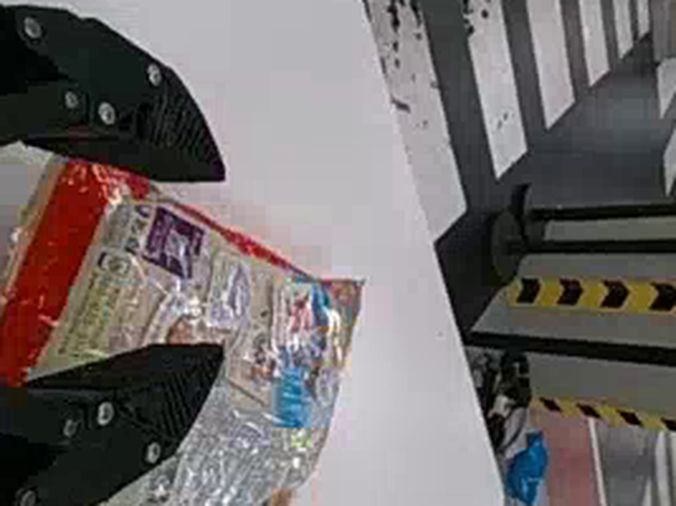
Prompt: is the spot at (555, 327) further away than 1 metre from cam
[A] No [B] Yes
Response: B

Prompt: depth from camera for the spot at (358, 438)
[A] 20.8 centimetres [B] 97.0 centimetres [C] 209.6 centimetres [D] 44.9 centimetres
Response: D

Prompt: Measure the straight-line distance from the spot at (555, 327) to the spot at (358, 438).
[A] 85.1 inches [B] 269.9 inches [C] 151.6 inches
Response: A

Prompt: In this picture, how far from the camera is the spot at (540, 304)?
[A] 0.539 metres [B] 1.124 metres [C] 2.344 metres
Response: C

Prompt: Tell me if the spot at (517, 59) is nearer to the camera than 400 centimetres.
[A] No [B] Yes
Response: B

